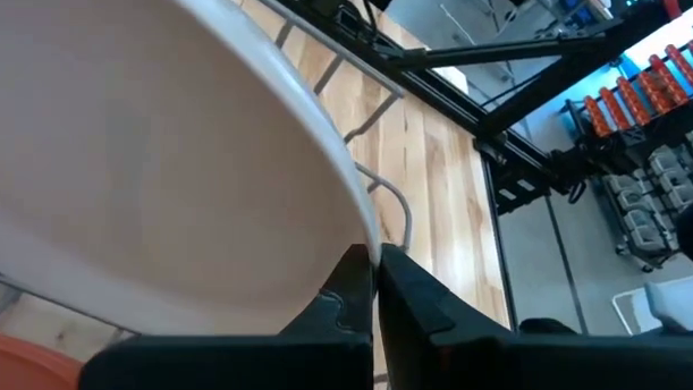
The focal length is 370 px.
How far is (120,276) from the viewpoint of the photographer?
169 mm

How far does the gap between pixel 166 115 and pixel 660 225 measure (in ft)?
12.73

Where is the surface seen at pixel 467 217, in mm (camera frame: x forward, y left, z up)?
(548, -181, -33)

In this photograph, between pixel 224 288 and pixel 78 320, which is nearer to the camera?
pixel 224 288

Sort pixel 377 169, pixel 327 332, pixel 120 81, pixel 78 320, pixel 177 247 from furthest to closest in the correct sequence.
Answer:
pixel 377 169 > pixel 78 320 > pixel 177 247 > pixel 120 81 > pixel 327 332

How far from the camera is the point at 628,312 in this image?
8.317 ft

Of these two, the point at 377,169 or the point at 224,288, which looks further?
the point at 377,169

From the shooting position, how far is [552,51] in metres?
0.54

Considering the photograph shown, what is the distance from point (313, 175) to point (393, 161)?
403mm

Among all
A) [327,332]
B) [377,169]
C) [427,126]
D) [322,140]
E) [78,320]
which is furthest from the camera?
[427,126]

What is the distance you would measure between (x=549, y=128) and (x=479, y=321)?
3.92 meters

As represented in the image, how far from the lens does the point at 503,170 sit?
75.2cm

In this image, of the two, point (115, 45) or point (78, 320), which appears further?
point (78, 320)

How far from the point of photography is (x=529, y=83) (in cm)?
62.5

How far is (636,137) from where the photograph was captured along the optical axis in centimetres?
68.9

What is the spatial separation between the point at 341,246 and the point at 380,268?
3.1 centimetres

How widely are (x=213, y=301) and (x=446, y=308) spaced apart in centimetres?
13.0

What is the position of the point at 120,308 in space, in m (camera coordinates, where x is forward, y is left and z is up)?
(0.171, 0.107, -0.054)

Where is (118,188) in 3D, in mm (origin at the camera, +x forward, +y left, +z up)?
(141, 88, 2)

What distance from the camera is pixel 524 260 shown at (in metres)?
2.08

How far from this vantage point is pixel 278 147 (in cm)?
10.7

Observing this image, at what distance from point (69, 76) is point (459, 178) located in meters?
0.54

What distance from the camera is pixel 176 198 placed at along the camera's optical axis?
5.45 inches
